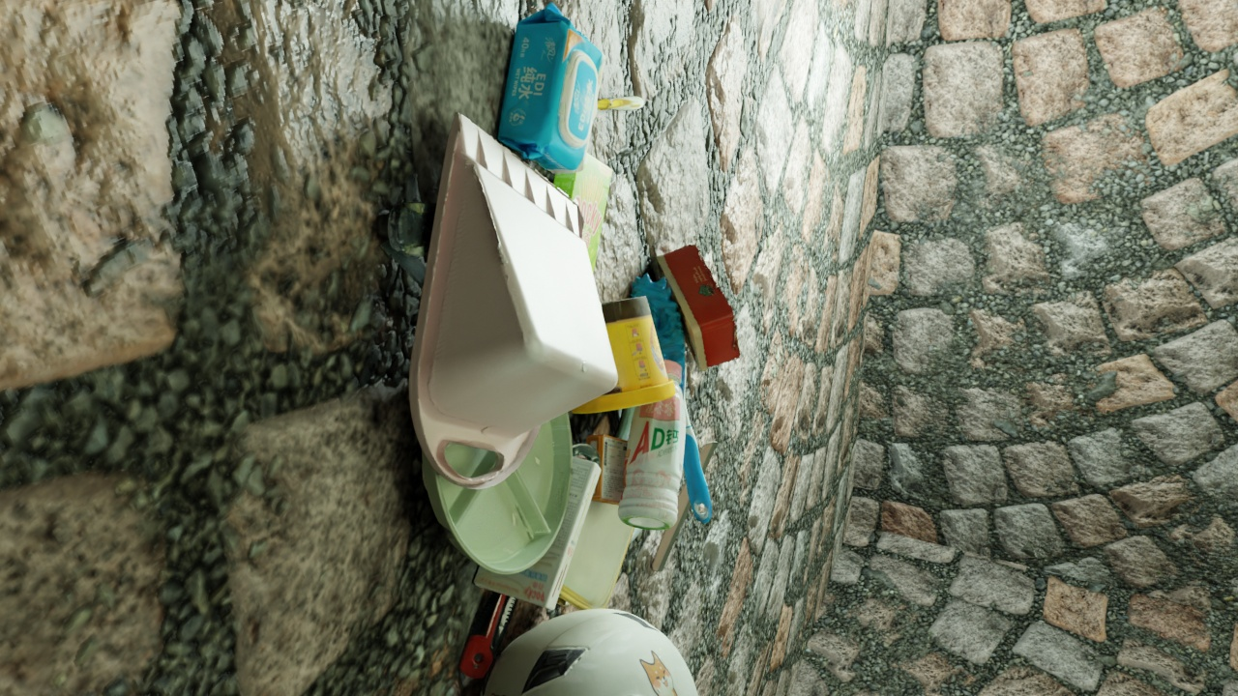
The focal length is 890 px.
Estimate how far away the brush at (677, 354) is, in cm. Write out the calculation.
Edge pixels: (646, 273), (712, 514)
Physical size parallel to the image plane ≈ 32.1 cm
Apparent size = √((712 − 646)² + (514 − 273)²) = 250 px
Depth = focal length × physical size ÷ apparent size = 890 × 32.1 ÷ 250 = 114.3 cm
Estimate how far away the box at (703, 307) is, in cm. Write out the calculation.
Edge pixels: (679, 248), (725, 362)
Physical size parallel to the image plane ≈ 16.3 cm
Apparent size = √((725 − 679)² + (362 − 248)²) = 123 px
Depth = focal length × physical size ÷ apparent size = 890 × 16.3 ÷ 123 = 117.9 cm
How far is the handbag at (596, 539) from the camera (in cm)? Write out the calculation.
Edge pixels: (616, 504), (581, 608)
Physical size parallel to the image plane ≈ 13.0 cm
Apparent size = √((616 − 581)² + (608 − 504)²) = 110 px
Depth = focal length × physical size ÷ apparent size = 890 × 13.0 ÷ 110 = 105.2 cm
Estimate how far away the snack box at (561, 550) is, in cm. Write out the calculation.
Edge pixels: (575, 457), (524, 602)
Physical size parallel to the image plane ≈ 16.0 cm
Apparent size = √((575 − 524)² + (602 − 457)²) = 154 px
Depth = focal length × physical size ÷ apparent size = 890 × 16.0 ÷ 154 = 92.5 cm
